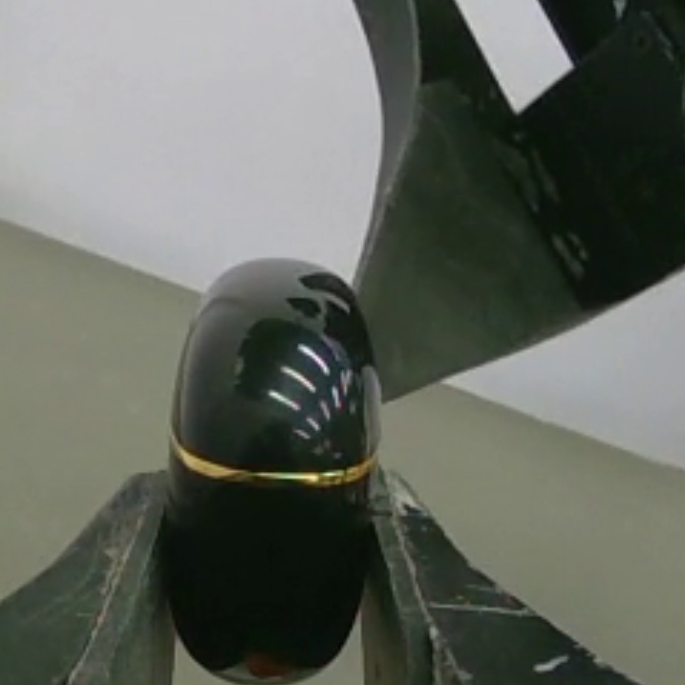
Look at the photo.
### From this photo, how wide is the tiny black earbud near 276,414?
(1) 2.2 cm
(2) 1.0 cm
1

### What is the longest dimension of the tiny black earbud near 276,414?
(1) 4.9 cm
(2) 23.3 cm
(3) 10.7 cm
1

